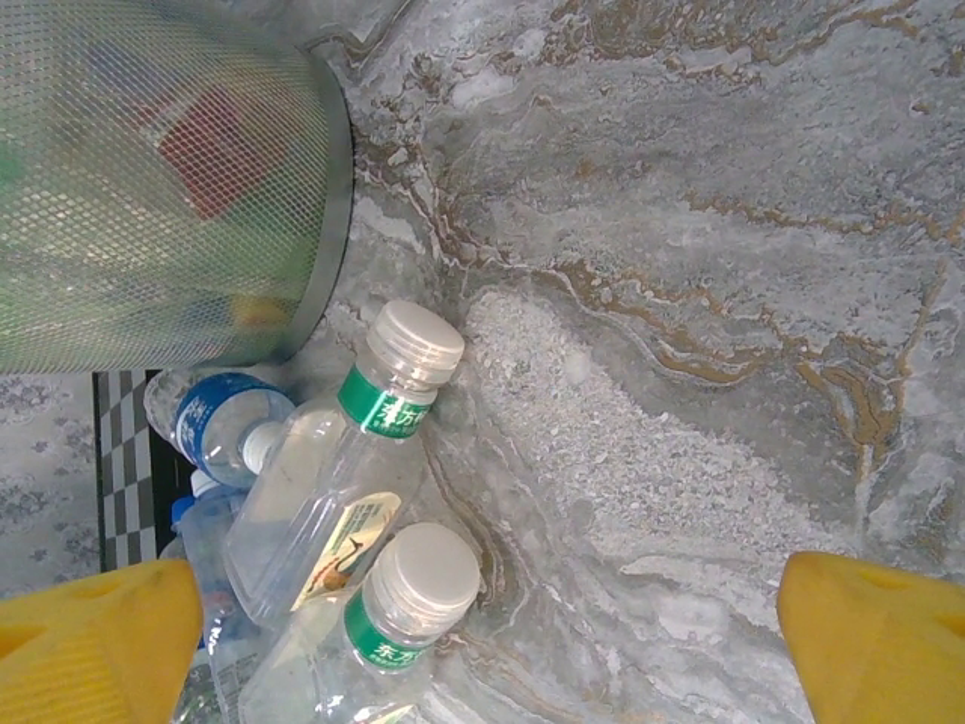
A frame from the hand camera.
> How far is the white-capped bottle at (347, 460) from the end of the gripper fingers (centimetres)?
17.0 cm
> Which way is the blue label at (202, 400) from the gripper, left or right?
Left
> How far should I advance the hand so its fingertips are level with the blue label at (202, 400) (centimetres)?
23.0 cm
